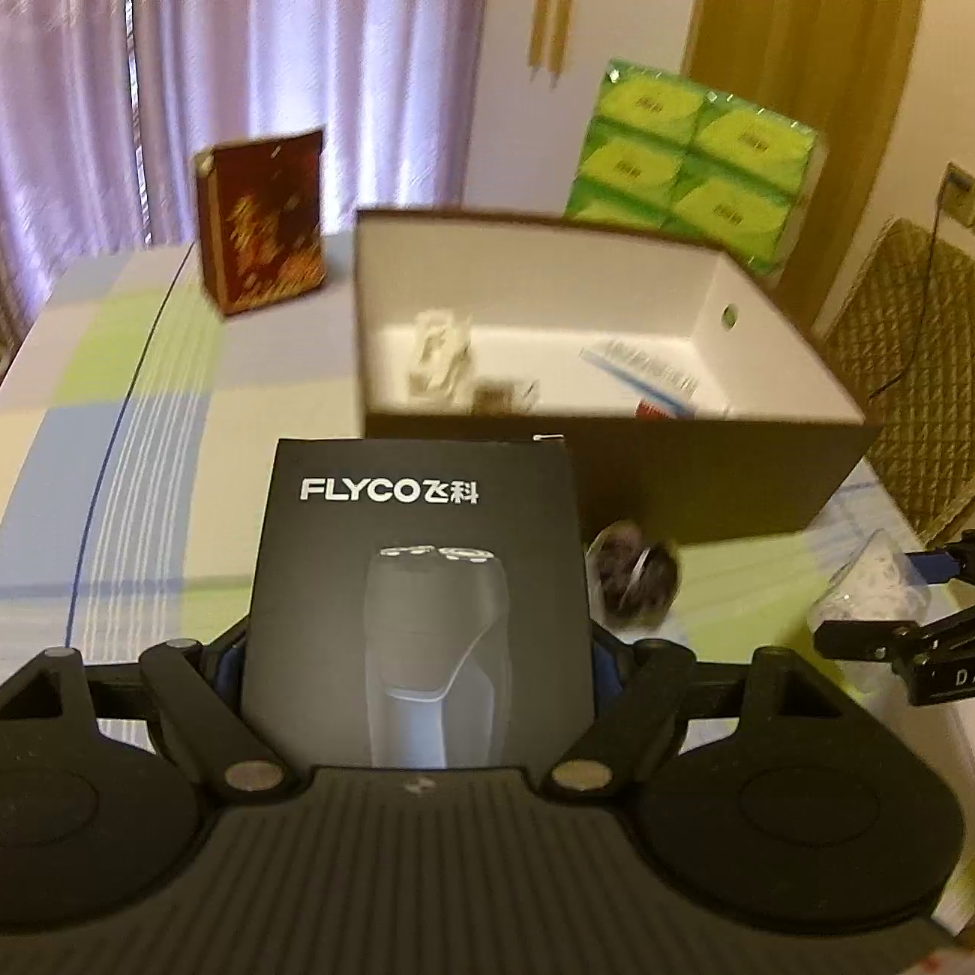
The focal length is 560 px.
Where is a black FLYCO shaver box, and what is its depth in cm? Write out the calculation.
Pixel: (424, 571)
Opposite edges: (250, 606), (586, 609)
Span in the image = sqrt((586 - 250)^2 + (609 - 606)^2) = 336 px
Actual span ≈ 7.3 cm
Distance from the camera = focal length * actual span / span in the image = 560 * 7.3 / 336 = 12.2 cm
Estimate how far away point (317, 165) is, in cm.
41.9
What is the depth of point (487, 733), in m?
0.10
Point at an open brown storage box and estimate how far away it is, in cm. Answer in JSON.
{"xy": [724, 481], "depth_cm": 29.9}
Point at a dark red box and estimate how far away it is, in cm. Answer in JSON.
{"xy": [266, 218], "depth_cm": 42.2}
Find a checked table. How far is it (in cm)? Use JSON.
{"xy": [139, 421], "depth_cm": 39.1}
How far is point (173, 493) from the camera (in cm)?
35.1
